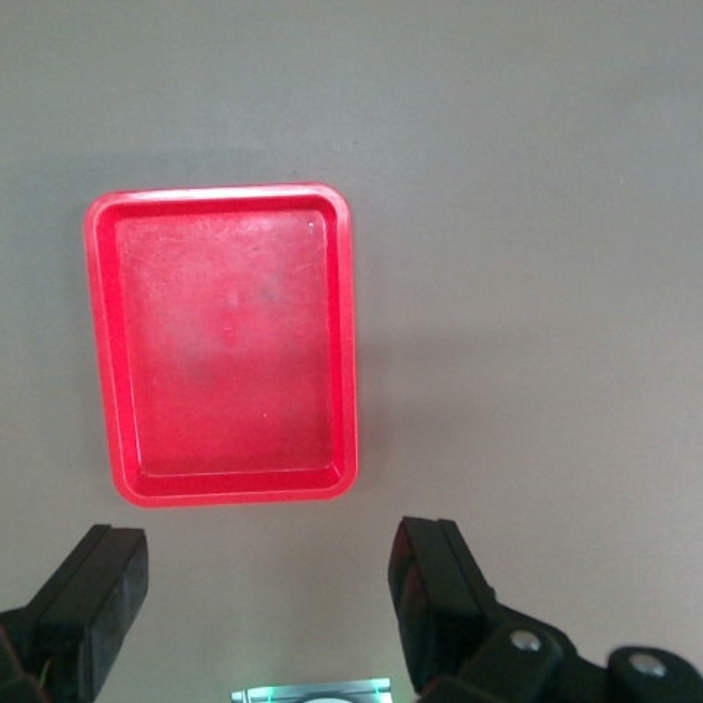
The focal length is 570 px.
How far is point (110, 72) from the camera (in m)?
0.557
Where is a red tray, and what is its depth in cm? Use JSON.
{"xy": [223, 306], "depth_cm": 60.5}
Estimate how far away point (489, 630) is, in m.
0.181
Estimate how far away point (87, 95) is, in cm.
56.1
